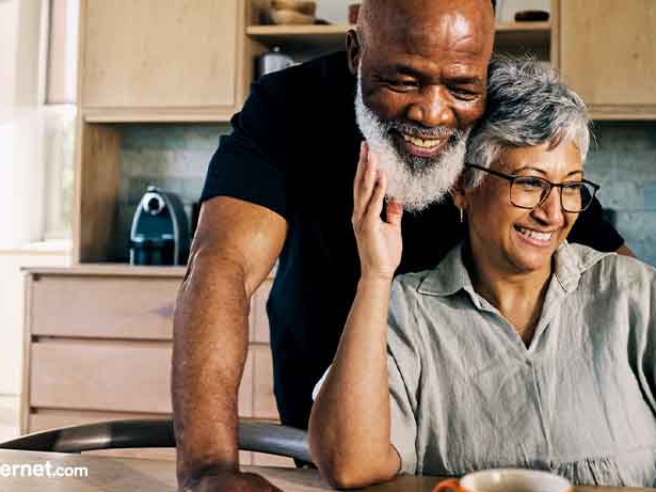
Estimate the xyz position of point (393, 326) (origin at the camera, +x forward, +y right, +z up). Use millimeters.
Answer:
(1309, 99, -121)

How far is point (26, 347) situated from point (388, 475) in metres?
2.61

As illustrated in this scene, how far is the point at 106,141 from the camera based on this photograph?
12.5 feet

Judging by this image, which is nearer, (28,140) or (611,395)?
(611,395)

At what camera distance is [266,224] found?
1.58 m

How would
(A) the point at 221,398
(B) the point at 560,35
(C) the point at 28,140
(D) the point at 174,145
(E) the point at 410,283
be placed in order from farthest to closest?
(C) the point at 28,140 → (D) the point at 174,145 → (B) the point at 560,35 → (E) the point at 410,283 → (A) the point at 221,398

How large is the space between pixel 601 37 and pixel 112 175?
2141mm

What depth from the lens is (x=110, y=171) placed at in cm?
385

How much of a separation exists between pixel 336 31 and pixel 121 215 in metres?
1.30

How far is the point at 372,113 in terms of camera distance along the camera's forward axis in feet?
4.74

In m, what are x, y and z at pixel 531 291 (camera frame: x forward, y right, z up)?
(1.34, 0.32, -0.07)

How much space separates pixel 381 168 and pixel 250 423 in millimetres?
462

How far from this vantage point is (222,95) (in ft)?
11.4

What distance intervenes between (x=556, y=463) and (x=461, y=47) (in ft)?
2.08

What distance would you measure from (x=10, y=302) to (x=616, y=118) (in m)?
4.13

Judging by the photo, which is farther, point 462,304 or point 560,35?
point 560,35

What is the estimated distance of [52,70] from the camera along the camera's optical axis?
21.2 ft

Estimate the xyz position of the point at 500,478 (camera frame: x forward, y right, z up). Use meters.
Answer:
(0.68, 0.14, -0.18)

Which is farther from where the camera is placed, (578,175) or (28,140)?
(28,140)

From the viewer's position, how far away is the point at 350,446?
3.48ft

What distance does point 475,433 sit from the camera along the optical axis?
4.05ft

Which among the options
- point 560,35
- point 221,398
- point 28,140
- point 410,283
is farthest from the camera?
point 28,140

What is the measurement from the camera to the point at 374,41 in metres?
1.40
